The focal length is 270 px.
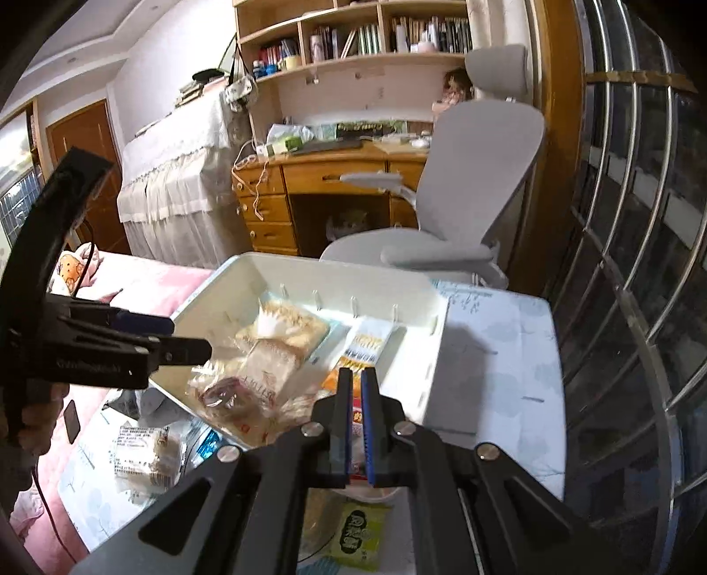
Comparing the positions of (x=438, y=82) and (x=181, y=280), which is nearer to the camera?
(x=181, y=280)

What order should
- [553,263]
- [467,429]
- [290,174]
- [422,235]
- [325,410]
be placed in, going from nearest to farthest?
[325,410]
[467,429]
[553,263]
[422,235]
[290,174]

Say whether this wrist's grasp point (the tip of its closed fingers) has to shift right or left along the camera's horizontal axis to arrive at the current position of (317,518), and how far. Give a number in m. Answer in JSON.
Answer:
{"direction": "left", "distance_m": 0.036}

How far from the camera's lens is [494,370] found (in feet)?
1.01

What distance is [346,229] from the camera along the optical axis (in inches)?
64.35

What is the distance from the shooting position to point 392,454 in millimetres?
73

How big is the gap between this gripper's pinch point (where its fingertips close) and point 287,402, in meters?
0.17

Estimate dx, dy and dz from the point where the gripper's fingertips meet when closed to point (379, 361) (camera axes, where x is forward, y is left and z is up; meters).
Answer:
(0.206, -0.029, -0.037)

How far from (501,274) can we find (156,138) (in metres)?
2.31

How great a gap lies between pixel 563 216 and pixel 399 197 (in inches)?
26.66

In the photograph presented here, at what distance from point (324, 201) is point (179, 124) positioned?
119.3 centimetres

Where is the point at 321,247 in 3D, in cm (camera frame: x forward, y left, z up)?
(166.9, 21.5, 34.8)

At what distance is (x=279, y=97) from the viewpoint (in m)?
1.37

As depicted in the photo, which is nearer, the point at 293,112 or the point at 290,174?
the point at 290,174

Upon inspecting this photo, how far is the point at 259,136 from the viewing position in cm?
134.9

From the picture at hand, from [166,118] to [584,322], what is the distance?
2.50m

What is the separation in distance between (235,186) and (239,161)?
0.17 m

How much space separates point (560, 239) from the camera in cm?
64.9

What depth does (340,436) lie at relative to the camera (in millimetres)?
79

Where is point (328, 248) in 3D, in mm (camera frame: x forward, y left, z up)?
(993, 98, 201)

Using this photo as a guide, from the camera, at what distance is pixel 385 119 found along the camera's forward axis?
4.350ft

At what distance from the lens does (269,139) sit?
4.255ft

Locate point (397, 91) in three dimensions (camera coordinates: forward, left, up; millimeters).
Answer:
(1184, -241, 1206)

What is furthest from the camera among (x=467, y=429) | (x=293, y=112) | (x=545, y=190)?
(x=293, y=112)

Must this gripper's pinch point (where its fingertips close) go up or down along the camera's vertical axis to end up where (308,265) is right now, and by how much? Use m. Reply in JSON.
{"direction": "up", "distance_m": 0.089}

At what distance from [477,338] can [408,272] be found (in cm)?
14.0

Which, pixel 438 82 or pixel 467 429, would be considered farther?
pixel 438 82
